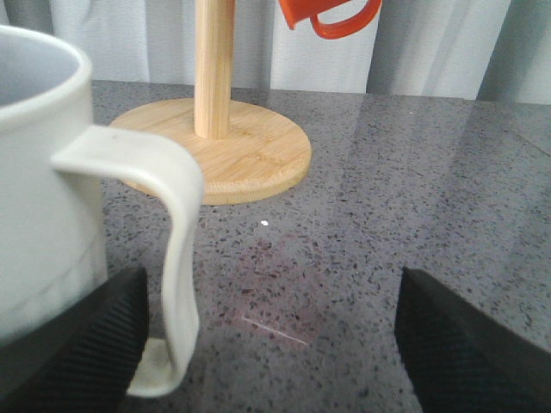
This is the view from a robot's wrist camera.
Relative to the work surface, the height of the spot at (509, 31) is 6.3 centimeters.
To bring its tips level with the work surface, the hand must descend 4.0 centimeters.
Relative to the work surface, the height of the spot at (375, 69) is 1.8 centimeters.
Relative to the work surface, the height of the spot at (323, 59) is 3.0 centimeters.
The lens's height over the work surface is 12.9 centimeters.
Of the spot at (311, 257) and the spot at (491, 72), the spot at (491, 72) is higher.
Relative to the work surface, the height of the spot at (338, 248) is 0.0 centimeters.
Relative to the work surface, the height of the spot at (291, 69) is 1.8 centimeters.
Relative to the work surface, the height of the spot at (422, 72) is 2.2 centimeters.
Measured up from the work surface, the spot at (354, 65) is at 2.6 centimeters.
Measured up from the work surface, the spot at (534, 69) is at 3.0 centimeters.
